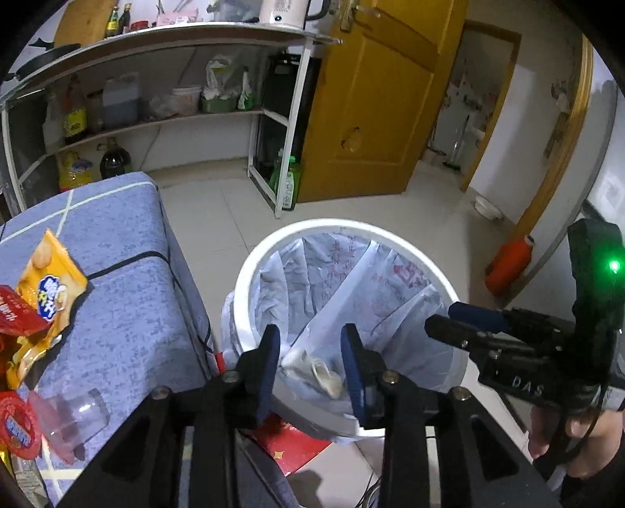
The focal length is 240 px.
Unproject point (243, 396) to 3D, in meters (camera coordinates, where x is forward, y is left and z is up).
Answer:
(0.069, 0.022, -0.043)

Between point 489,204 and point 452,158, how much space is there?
1.406 m

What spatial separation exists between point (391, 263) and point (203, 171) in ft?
3.623

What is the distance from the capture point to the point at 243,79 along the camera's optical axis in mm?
693

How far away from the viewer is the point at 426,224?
1197 millimetres

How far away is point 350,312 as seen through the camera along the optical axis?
0.330m

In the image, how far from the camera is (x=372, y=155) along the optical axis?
3.473ft

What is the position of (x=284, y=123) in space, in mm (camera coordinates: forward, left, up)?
(716, 86, 497)

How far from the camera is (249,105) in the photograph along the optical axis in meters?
0.799

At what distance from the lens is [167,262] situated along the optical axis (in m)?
0.188

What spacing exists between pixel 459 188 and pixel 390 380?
8.376 feet

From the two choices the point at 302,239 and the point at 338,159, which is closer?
the point at 302,239

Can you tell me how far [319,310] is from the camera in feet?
1.100

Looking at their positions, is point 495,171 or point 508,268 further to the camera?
point 495,171

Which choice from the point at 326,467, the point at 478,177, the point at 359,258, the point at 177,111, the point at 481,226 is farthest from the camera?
the point at 478,177

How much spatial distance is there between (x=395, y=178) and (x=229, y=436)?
144.0cm

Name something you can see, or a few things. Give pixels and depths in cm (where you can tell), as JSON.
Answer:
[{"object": "clear cup", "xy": [74, 418]}, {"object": "blue-covered tabletop", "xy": [129, 297], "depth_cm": 14.2}]

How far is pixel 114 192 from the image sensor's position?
0.226 meters
